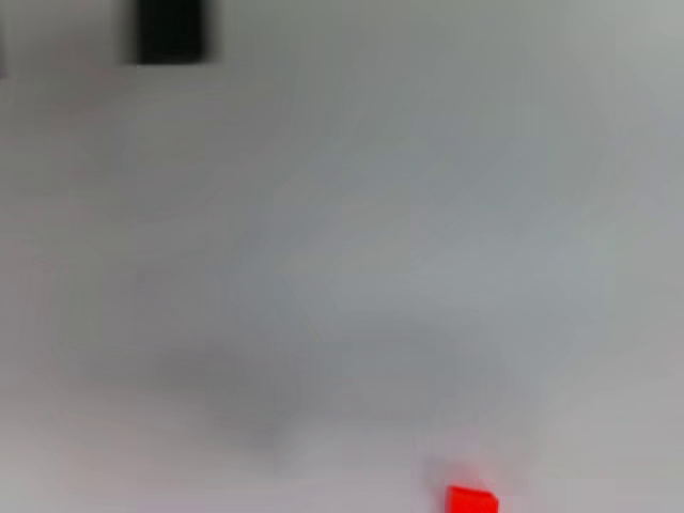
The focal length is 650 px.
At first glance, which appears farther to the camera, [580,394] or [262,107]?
[262,107]

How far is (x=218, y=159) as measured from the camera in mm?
279

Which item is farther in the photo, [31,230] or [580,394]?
[31,230]

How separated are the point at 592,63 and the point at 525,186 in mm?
62

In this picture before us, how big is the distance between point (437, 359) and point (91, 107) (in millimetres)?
187

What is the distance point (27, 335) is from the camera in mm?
267

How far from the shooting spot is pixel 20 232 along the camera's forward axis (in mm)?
279

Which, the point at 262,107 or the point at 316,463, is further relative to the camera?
the point at 262,107

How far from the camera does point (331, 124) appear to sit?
0.911 feet

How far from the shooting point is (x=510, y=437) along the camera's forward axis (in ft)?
0.779

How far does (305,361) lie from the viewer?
251 millimetres

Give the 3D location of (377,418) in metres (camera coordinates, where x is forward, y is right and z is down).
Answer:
(0.243, 0.016, 0.059)

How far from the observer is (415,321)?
251 millimetres

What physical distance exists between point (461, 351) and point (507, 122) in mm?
96

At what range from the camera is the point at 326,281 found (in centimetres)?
25.8

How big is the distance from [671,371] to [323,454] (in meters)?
0.130

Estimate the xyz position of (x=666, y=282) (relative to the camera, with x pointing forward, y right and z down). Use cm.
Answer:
(24.6, 12.4, 0.8)
